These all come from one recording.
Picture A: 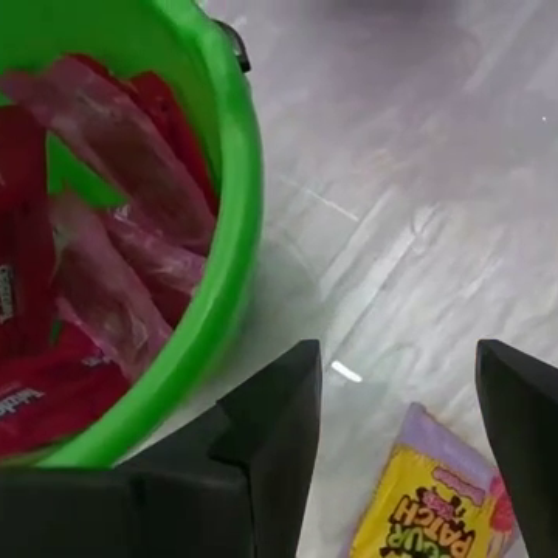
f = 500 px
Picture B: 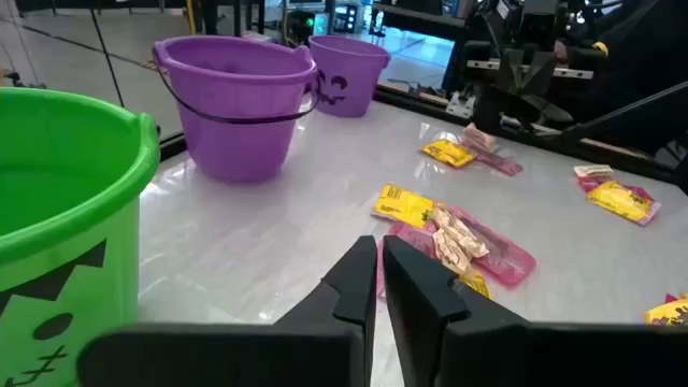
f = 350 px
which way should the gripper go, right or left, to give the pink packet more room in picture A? right
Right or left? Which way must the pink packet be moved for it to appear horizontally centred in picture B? left
